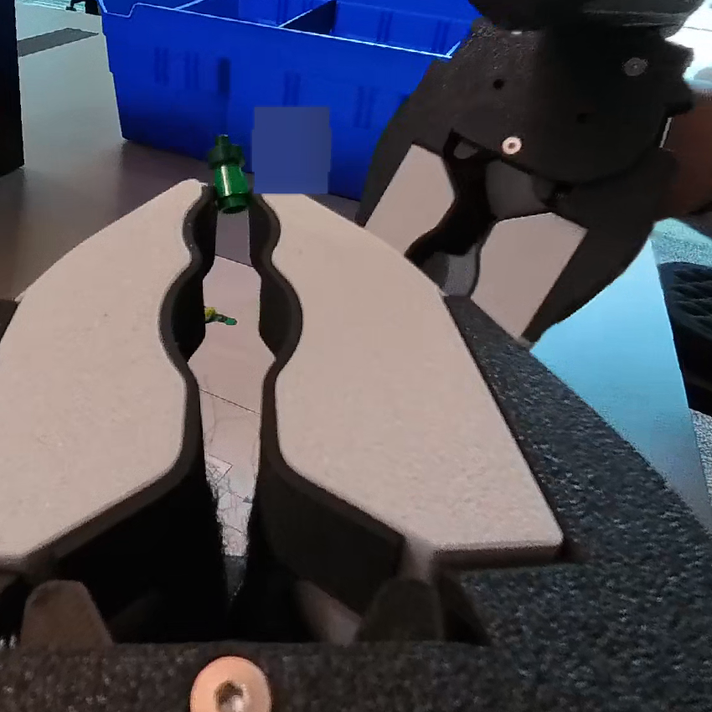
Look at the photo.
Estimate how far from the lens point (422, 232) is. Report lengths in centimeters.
24.7 centimeters.
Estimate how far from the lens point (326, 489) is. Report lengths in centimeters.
7.3 centimeters.
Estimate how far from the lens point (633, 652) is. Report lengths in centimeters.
6.7 centimeters.
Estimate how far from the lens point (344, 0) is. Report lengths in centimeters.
52.5 centimeters.
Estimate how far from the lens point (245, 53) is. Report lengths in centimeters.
37.3 centimeters.
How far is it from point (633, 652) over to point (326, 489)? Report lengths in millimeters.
28 millimeters.
